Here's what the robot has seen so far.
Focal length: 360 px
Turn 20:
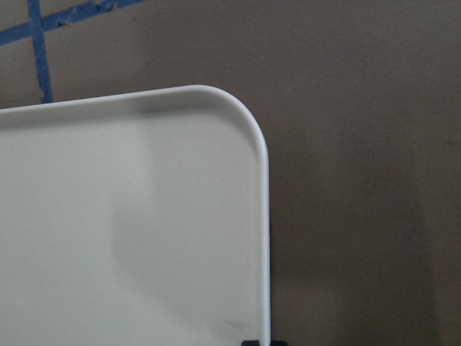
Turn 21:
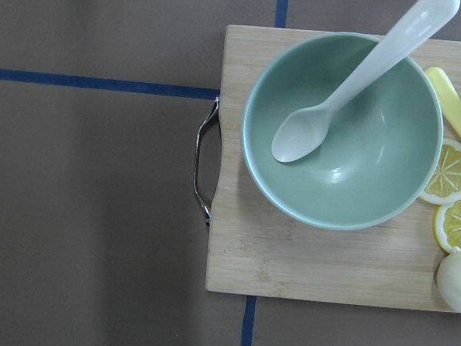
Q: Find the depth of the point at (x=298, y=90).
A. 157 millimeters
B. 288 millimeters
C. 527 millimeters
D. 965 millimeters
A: B.
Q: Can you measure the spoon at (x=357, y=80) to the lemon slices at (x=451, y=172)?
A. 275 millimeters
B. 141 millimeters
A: B.
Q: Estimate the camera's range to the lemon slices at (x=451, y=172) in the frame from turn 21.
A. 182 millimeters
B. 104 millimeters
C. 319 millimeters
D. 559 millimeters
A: C.
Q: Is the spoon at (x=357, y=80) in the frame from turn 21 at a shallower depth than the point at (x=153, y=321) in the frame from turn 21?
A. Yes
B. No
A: A.
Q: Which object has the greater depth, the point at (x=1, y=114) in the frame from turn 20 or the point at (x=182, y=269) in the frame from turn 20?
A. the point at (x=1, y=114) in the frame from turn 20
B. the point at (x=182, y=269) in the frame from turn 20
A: A.
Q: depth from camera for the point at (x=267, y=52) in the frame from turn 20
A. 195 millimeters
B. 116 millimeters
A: A.
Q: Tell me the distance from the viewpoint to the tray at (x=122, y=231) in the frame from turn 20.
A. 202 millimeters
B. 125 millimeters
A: A.
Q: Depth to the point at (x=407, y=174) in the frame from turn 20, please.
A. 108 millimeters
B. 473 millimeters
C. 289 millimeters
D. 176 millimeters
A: D.
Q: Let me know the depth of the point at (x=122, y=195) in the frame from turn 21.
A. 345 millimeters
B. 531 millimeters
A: A.
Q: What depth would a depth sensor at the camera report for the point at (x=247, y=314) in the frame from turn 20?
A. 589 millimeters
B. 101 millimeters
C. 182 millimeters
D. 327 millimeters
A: C.
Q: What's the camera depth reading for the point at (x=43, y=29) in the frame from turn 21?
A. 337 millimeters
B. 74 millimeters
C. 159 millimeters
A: A.
